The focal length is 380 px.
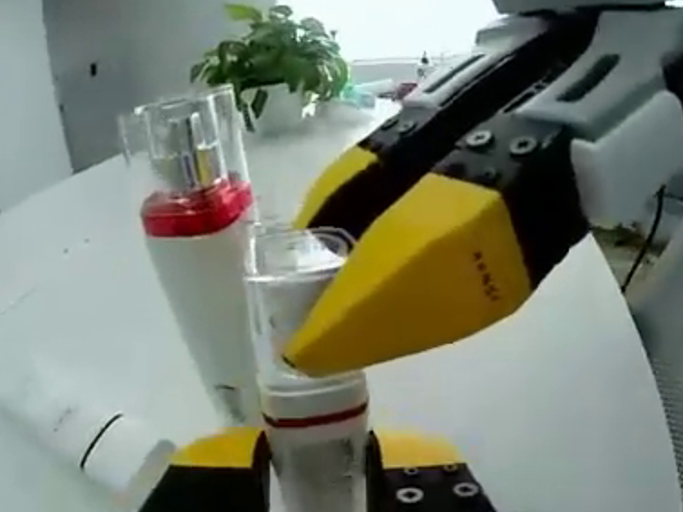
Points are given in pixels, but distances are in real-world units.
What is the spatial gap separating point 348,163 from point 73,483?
21.4 cm

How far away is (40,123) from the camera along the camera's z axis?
1.982 metres

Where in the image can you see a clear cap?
[287, 272]

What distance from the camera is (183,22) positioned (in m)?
2.167

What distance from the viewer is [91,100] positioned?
8.536ft

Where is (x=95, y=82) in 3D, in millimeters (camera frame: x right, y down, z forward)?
(-2073, -1499, 2517)

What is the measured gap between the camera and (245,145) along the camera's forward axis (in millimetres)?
818

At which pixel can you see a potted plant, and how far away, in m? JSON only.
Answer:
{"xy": [272, 49], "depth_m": 0.774}

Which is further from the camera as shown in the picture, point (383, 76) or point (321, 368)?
point (383, 76)

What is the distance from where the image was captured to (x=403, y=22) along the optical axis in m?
1.965

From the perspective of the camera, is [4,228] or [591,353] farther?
[4,228]

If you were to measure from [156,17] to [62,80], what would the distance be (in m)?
1.291

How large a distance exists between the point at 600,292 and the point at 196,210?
0.295 m

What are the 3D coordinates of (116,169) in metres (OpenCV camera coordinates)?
(-0.564, -0.222, 0.829)

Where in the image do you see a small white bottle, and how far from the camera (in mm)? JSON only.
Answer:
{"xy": [317, 496], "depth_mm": 98}

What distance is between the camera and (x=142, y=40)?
2280 mm

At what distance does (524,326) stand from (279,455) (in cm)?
20.2

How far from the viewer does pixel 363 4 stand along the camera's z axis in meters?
1.961

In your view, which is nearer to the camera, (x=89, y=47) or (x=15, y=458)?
(x=15, y=458)

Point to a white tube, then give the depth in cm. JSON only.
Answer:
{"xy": [84, 436], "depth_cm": 14.4}

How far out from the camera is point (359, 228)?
0.342 ft

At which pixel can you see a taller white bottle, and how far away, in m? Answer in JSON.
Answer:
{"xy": [194, 248], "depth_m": 0.125}
